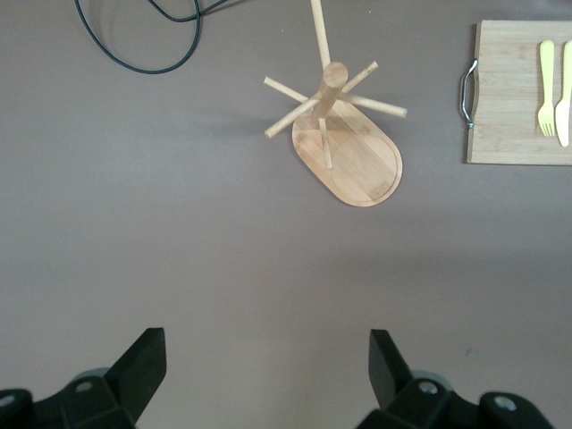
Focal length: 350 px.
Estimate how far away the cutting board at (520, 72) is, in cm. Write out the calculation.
Real span ≈ 23.7 cm
Edges: (519, 163), (521, 21)
Apparent span = sqrt((521 - 519)^2 + (163 - 21)^2) = 142 px
Distance from the camera = focal length * real span / apparent span = 350 * 23.7 / 142 = 58.4 cm
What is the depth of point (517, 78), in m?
0.588
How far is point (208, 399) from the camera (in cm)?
68.1
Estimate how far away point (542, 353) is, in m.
0.660
